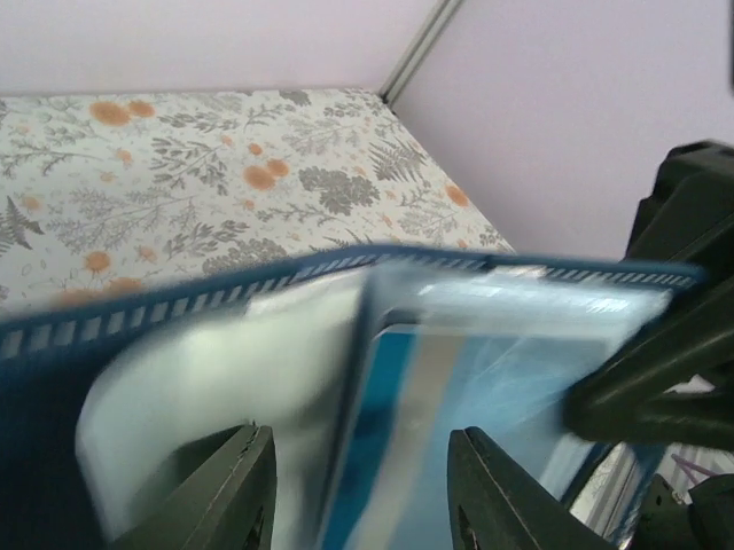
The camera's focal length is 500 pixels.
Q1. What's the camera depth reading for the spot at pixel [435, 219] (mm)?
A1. 764 mm

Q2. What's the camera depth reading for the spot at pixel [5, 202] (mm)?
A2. 423 mm

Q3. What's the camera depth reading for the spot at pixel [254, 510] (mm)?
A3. 78 mm

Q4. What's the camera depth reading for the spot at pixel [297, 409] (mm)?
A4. 95 mm

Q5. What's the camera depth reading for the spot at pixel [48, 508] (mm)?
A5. 78 mm

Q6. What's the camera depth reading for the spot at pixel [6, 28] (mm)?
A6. 444 mm

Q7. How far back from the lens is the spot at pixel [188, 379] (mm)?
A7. 79 mm

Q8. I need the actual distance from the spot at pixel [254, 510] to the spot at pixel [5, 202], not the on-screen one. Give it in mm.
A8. 468 mm

